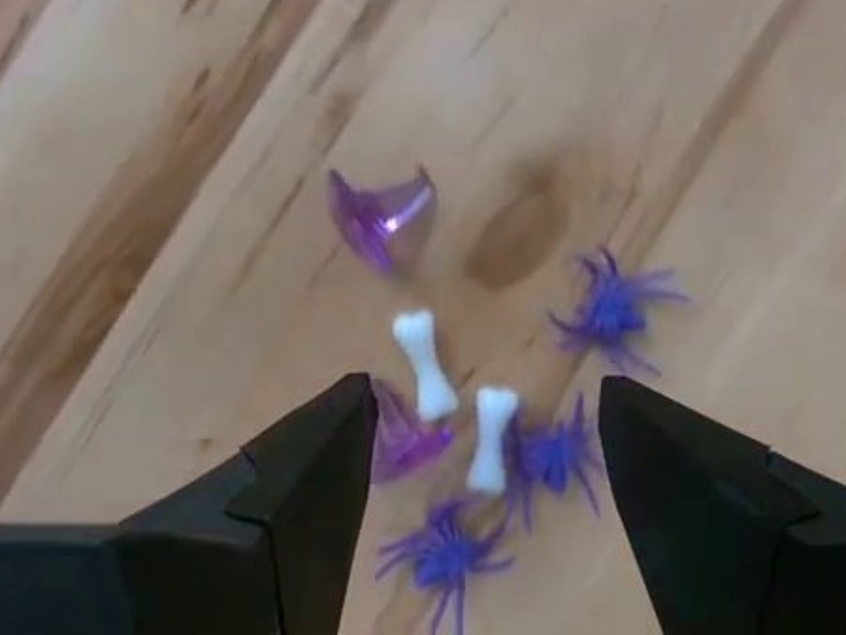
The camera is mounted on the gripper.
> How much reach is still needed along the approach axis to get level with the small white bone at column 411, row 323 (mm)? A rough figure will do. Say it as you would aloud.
thirty-three millimetres
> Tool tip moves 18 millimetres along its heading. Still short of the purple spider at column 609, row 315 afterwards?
yes
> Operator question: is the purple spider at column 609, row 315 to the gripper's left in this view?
no
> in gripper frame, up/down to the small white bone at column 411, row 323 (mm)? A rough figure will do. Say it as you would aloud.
up by three millimetres
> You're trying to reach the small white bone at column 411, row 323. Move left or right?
left
